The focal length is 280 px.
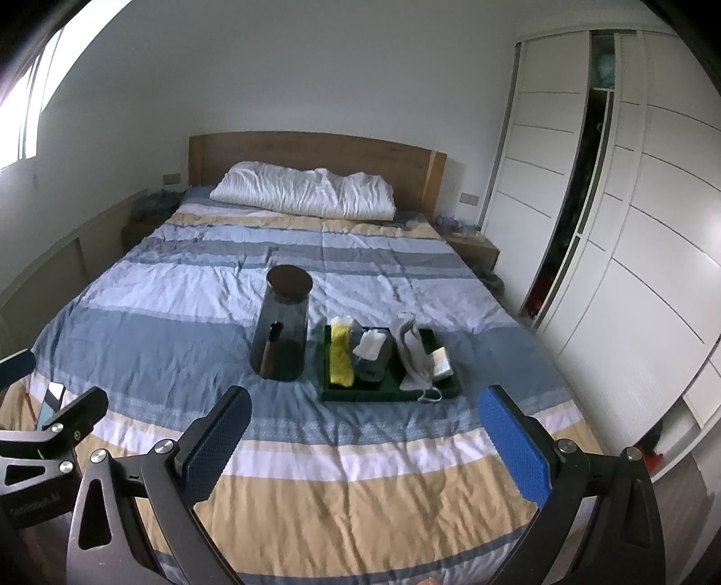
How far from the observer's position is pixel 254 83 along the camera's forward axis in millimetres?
1344

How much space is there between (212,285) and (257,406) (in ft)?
1.697

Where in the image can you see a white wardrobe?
[631, 225]

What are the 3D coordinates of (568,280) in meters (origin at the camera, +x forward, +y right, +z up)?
(1.353, 1.197, 0.167)

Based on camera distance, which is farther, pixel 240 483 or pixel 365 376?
pixel 365 376

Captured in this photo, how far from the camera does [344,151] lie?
1698mm

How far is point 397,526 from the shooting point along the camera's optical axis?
1.197 feet

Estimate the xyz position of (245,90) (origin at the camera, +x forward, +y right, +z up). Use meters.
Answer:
(1.356, -0.838, 1.509)

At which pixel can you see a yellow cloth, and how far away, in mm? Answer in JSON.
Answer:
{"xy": [341, 356], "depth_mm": 644}

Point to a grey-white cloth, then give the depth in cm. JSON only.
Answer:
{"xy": [412, 356], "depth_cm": 65.7}

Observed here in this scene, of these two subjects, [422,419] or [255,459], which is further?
[422,419]

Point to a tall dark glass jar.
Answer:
(282,329)

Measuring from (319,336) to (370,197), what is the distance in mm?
1051

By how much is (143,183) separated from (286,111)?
4.259ft

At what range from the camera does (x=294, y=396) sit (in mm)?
557

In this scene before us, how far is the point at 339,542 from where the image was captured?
0.328 metres

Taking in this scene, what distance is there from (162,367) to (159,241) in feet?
2.850

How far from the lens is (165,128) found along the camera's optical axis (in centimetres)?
134.9

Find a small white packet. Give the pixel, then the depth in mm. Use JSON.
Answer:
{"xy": [442, 360], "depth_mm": 652}

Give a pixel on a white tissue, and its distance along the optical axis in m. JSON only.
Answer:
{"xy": [372, 351], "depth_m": 0.609}

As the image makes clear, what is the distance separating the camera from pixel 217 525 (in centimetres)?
29.8

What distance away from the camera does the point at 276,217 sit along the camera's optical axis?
1.481 m

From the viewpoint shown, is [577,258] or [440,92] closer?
[577,258]
